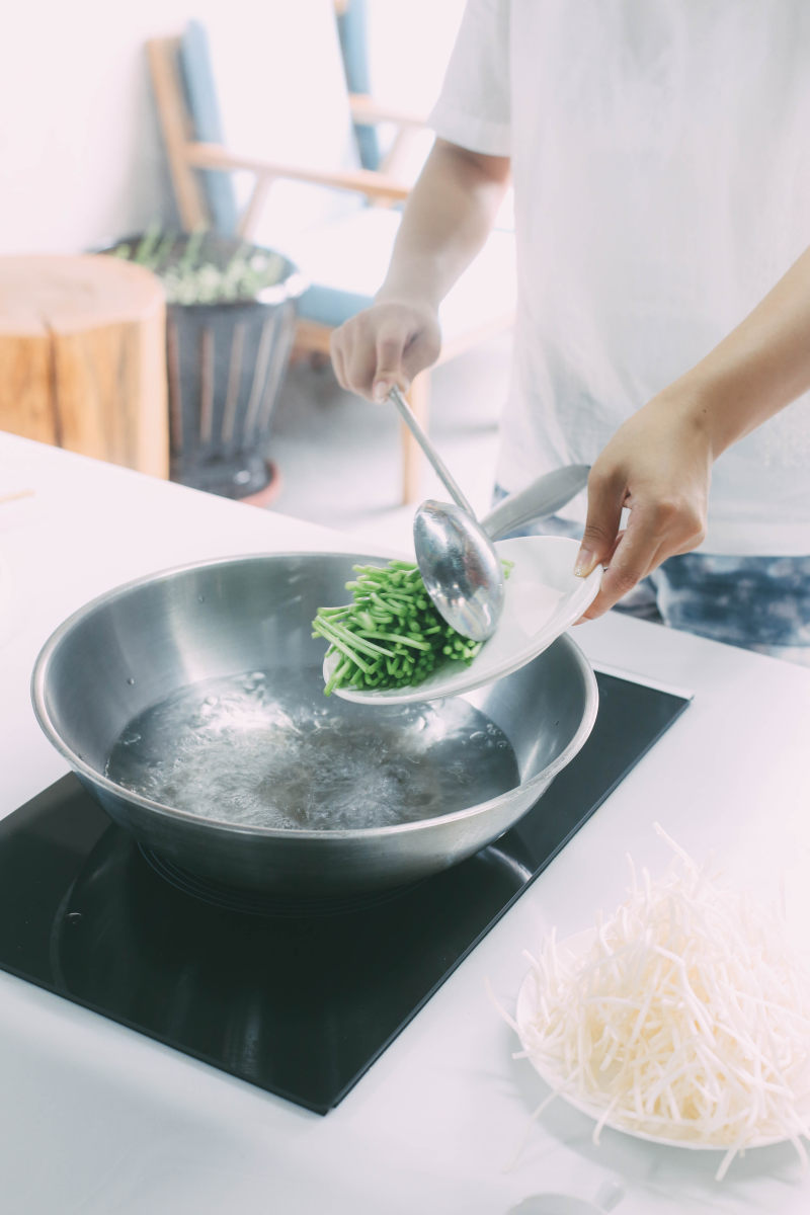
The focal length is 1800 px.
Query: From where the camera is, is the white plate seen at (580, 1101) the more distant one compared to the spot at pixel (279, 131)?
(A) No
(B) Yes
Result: A
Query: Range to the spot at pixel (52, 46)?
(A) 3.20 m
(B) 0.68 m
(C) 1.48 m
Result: A
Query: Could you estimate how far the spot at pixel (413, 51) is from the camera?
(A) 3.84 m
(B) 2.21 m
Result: A
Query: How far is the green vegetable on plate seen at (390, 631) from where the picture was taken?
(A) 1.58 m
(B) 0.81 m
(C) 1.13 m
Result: C
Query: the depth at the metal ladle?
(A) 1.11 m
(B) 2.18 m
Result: A
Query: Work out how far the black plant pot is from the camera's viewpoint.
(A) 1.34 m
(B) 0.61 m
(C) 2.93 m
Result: C
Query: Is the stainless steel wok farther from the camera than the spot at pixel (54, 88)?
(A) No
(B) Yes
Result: A
